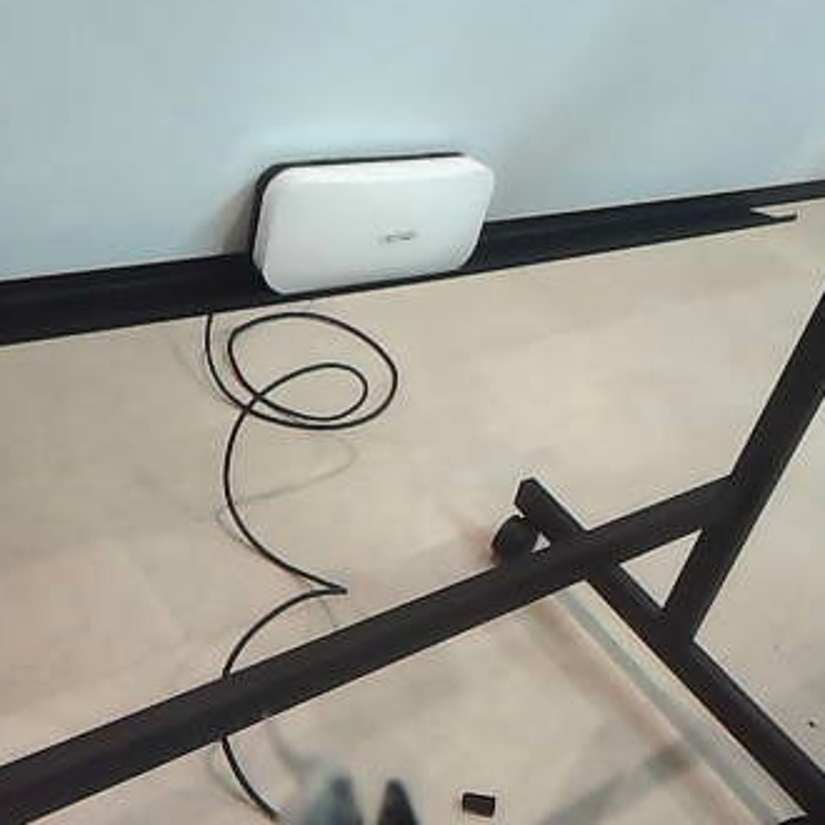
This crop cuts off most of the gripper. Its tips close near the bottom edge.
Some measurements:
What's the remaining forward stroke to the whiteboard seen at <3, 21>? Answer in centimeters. About 35.9cm.
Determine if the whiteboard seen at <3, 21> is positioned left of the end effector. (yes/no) yes
